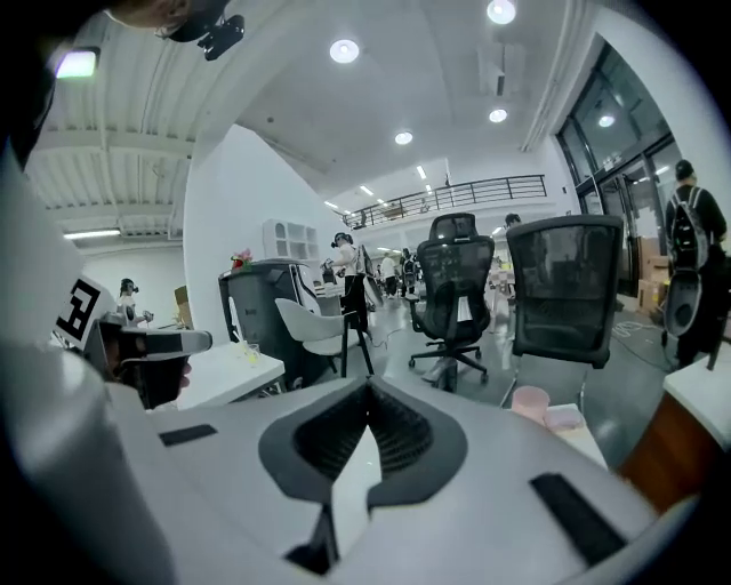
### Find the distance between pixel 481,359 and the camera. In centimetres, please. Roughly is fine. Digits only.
133

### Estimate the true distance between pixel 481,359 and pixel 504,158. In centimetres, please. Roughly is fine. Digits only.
644

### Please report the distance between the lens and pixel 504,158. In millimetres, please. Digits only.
3822

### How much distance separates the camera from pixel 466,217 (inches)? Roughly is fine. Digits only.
36

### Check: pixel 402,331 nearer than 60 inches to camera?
no

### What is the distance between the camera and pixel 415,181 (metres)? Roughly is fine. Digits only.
5.71

